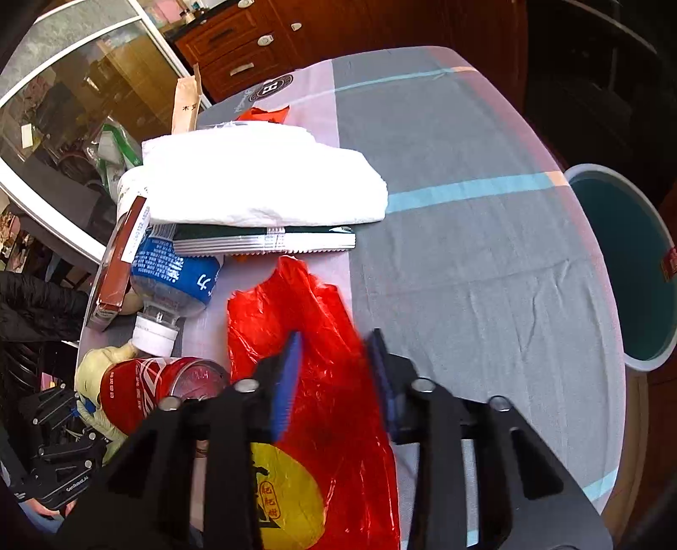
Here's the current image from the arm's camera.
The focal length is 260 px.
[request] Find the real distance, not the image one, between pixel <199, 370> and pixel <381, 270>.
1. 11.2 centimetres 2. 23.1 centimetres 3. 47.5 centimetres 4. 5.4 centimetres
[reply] 1
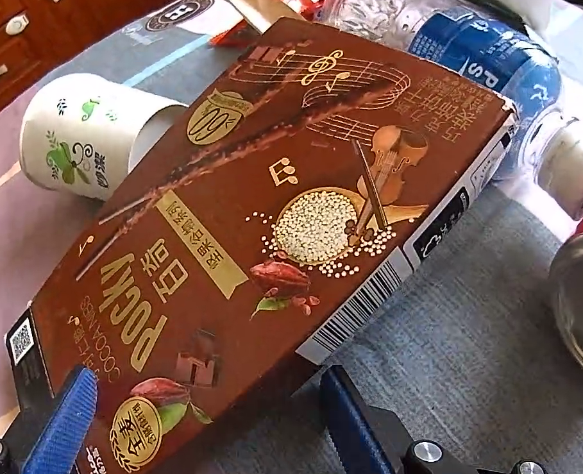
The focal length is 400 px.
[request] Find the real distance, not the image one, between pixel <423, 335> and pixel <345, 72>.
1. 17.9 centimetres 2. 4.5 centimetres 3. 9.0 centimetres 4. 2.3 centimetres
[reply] 3
